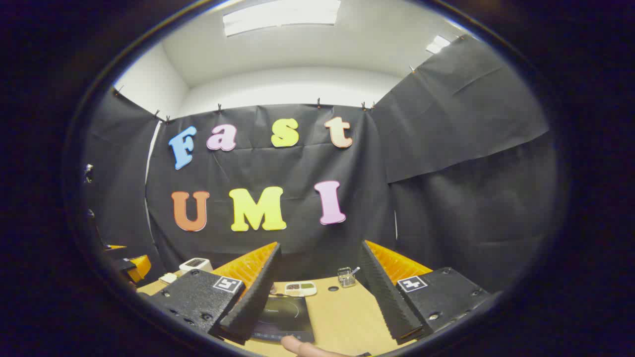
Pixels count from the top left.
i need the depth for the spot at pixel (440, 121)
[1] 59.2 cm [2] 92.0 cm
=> 1
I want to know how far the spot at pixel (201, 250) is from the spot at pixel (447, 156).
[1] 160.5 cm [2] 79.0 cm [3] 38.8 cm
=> 1
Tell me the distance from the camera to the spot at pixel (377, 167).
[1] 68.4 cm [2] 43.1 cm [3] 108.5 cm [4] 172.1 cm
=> 3
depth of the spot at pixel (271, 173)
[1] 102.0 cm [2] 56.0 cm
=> 1
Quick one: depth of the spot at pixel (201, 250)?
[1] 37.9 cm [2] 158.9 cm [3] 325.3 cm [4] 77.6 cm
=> 4
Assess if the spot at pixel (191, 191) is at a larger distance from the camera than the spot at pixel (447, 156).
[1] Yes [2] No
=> 1
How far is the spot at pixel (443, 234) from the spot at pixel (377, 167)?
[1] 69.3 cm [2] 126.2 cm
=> 1
